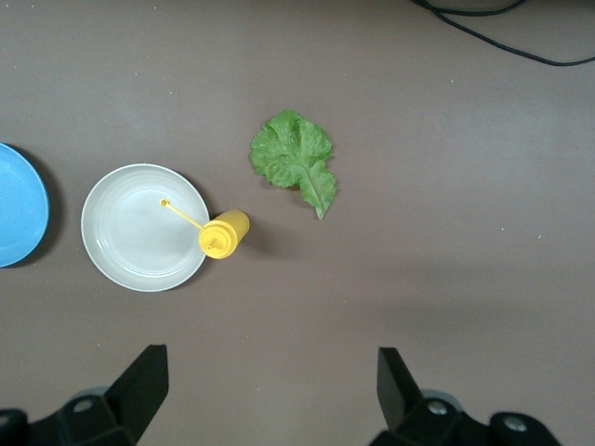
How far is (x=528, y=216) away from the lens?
583mm

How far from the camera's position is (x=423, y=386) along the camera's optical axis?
0.620m

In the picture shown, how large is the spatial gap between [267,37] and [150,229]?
0.346m

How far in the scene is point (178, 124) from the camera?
55.3 centimetres

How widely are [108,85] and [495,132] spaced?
0.606 metres

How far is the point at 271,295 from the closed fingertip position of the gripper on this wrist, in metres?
0.434

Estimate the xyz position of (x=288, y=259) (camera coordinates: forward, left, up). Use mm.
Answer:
(586, 18, -57)

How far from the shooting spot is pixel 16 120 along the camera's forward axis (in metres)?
0.547

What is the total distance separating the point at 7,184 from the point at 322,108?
1.627 ft

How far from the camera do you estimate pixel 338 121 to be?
1.832ft

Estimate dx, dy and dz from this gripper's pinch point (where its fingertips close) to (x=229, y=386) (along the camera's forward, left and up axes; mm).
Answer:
(450, 110, -219)

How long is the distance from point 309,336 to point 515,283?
357 mm

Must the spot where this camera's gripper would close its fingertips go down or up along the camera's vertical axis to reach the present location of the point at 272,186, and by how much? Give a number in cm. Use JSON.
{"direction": "up", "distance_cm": 12.0}

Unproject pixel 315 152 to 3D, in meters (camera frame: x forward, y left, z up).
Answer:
(0.546, -0.024, 0.109)

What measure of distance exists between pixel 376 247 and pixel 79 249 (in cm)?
48.0

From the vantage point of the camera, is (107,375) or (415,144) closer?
(415,144)

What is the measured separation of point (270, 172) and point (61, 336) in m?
0.446

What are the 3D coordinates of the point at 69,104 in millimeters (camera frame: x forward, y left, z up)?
(546, 353, 184)

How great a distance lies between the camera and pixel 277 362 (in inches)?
24.00

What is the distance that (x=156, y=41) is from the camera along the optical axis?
53.6 centimetres

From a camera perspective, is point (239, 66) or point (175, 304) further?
point (175, 304)

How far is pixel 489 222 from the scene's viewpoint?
584 millimetres

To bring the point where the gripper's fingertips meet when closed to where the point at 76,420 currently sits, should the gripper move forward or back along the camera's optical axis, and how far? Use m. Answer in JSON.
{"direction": "back", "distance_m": 0.065}

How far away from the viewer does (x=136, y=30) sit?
0.533m
